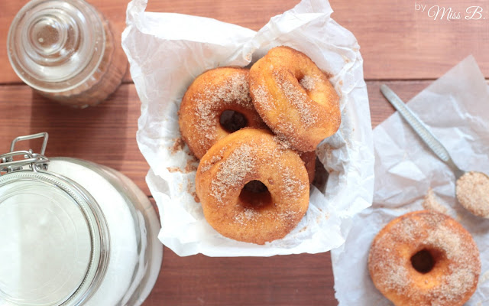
Give me a length estimate for the stack of donut. Measure in millimetres.
=> 148
I need the width of the stack of donut. Measure in millimetres.
=> 105
